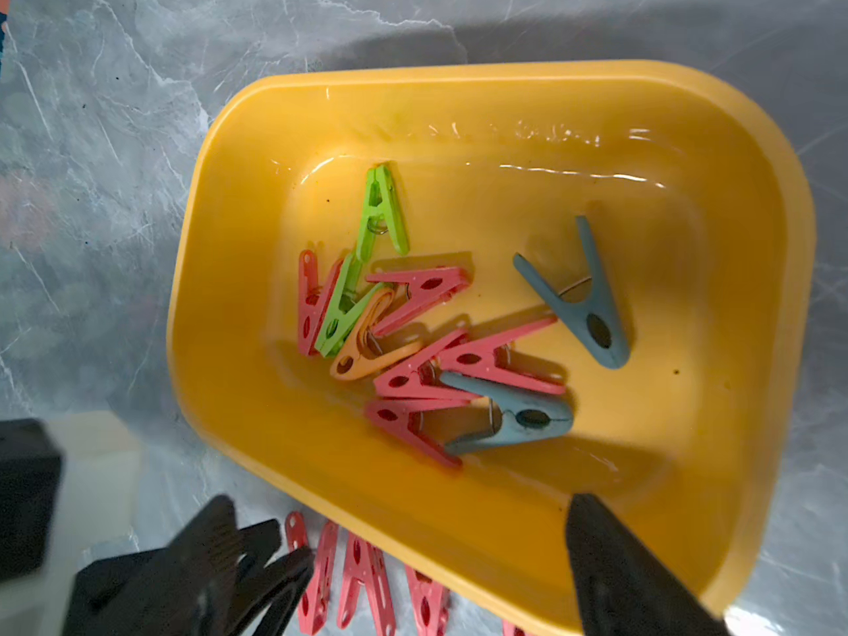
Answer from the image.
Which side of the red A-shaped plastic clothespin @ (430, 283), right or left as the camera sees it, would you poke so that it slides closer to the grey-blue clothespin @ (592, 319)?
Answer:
Left
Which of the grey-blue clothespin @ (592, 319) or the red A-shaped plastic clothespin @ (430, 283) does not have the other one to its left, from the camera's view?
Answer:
The red A-shaped plastic clothespin
